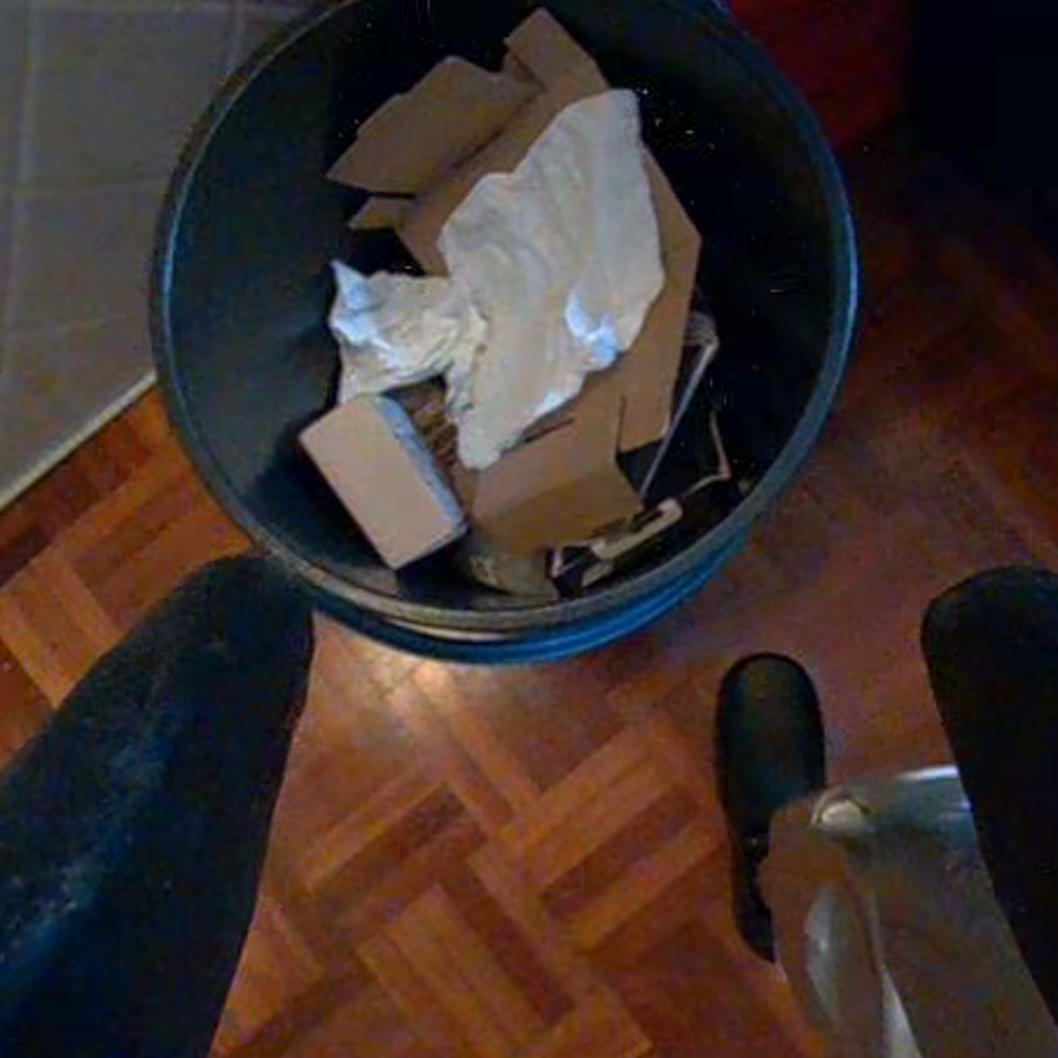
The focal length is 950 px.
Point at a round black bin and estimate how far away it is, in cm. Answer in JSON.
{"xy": [253, 232], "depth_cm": 38.4}
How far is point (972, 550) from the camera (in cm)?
59.0
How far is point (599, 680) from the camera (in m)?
0.604
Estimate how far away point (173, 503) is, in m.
0.614
